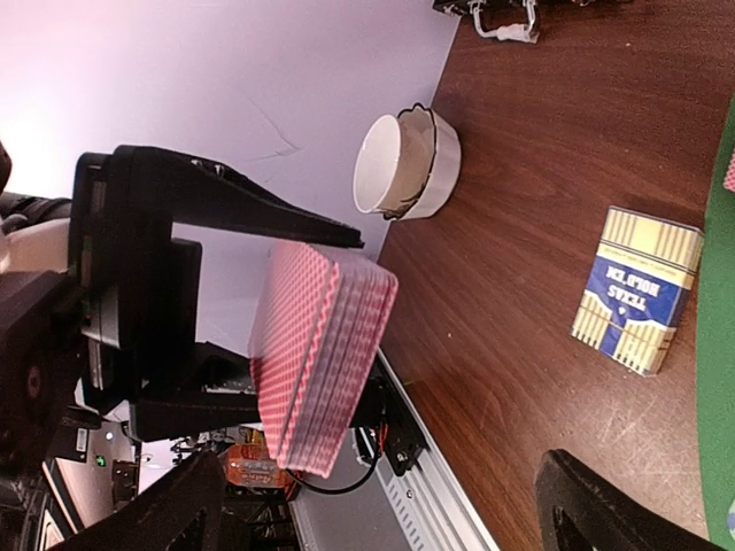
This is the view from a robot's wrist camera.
Horizontal and vertical move so the jaws point at the small box at [639, 286] (mm)? Answer in a sentence. Answer: The sideways and vertical offset from the gripper's axis to the small box at [639, 286] is 157 millimetres right and 1 millimetre up.
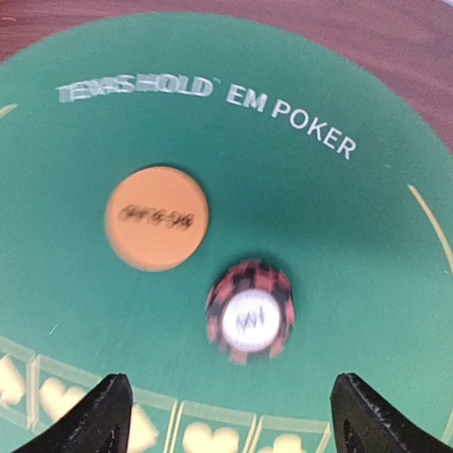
Horizontal and vertical move so the jaws point at the orange disc at [158, 209] (mm)? Answer in a sentence. Answer: The sideways and vertical offset from the gripper's axis to the orange disc at [158, 209] is 35 millimetres left and 32 millimetres up.
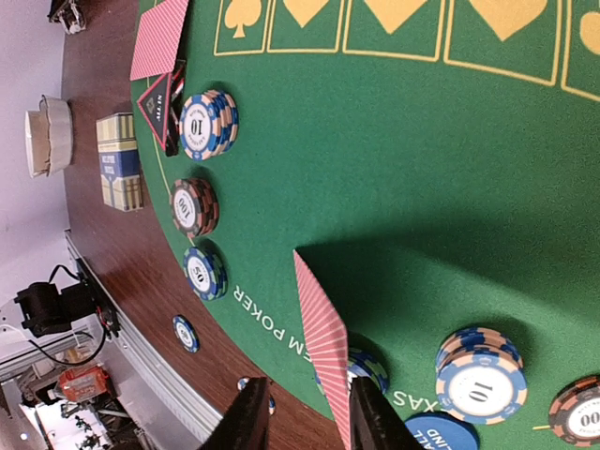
Horizontal and vertical move so the jaws point at the small box at [117, 144] (mm)? Answer in a sentence. Answer: The sideways and vertical offset from the gripper's axis to the small box at [117, 144] is 170 millimetres left and 52 millimetres up.
